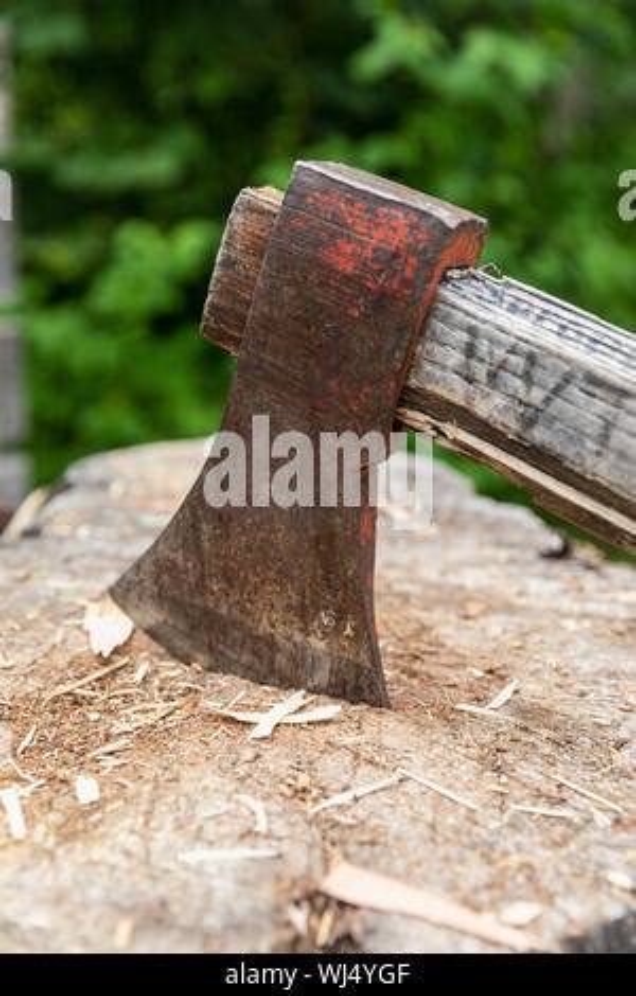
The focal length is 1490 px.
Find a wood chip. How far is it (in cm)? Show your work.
Pixel: (420, 905)
Endpoints: (327, 876), (548, 948)
Span in the image = √((548 - 327)² + (948 - 876)²) = 232 px
Physical span ≈ 6.5 cm
Depth = focal length × physical span / span in the image = 1490 × 6.5 / 232 = 41.7 cm
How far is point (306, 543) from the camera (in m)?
0.508
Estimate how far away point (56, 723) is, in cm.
50.4
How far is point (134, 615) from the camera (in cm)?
55.7
